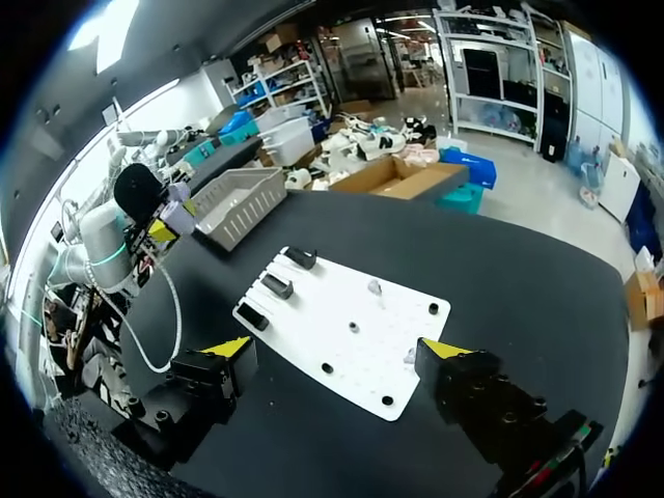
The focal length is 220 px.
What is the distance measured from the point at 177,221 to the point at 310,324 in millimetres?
206

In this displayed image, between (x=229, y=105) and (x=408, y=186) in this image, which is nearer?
(x=408, y=186)

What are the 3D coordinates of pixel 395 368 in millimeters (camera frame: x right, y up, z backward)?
(66, -121, -217)

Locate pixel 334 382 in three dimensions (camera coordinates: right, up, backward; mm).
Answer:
(-2, -141, -226)

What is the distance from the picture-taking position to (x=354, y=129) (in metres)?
1.038

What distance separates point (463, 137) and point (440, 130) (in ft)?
1.224

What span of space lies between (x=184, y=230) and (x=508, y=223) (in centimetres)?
47.2

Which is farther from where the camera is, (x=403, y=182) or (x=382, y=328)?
(x=403, y=182)

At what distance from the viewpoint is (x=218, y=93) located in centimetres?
313.1

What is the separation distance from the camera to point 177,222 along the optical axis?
16.7 centimetres

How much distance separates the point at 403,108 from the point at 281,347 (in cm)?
456.5

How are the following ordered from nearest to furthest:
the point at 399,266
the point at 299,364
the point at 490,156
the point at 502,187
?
1. the point at 299,364
2. the point at 399,266
3. the point at 502,187
4. the point at 490,156

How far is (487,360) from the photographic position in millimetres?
61

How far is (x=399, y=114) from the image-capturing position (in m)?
3.087

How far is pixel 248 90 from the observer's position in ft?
11.130

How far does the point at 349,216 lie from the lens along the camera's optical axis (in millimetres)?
421

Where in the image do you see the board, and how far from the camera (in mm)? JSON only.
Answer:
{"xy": [342, 323], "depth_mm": 273}

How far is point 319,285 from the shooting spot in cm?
32.3
